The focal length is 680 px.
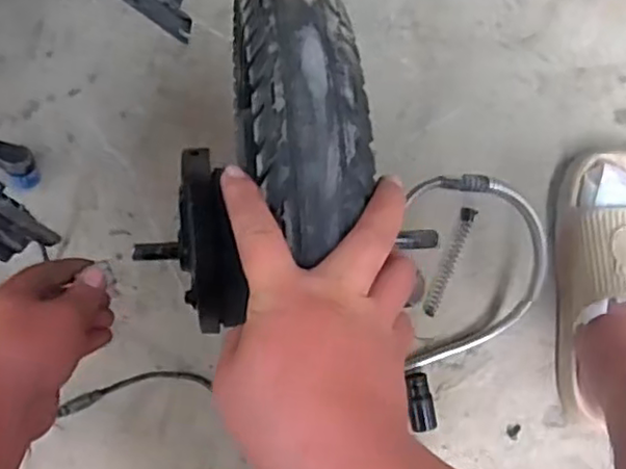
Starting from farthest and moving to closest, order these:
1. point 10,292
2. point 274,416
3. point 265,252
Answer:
1. point 10,292
2. point 265,252
3. point 274,416

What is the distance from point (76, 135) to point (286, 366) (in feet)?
1.749

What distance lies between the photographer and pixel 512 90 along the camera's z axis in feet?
2.307

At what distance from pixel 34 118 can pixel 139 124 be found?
0.118 metres

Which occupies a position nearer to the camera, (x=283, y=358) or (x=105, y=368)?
(x=283, y=358)

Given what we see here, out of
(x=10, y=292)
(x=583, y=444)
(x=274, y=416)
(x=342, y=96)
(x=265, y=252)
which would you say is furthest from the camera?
(x=583, y=444)

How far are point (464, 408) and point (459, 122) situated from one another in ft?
0.996

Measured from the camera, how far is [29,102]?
0.749m

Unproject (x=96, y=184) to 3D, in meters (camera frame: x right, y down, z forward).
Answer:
(-0.229, -0.050, 0.735)

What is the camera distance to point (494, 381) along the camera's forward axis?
719 mm

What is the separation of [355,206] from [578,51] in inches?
18.14

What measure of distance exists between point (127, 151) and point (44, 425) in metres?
0.380

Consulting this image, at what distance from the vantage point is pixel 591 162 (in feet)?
2.213

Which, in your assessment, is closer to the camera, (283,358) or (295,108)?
(283,358)

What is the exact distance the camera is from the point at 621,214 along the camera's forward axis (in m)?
0.638

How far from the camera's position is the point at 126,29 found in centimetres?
73.2

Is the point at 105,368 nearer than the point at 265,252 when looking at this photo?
No

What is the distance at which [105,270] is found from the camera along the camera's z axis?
49.0 cm

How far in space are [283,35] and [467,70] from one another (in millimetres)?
386

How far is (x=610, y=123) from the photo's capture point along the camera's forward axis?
69.3 centimetres

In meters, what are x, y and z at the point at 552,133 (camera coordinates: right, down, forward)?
(0.246, -0.100, 0.707)

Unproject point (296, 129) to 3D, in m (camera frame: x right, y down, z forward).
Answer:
(-0.008, -0.051, 0.351)

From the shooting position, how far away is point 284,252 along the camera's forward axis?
326 millimetres
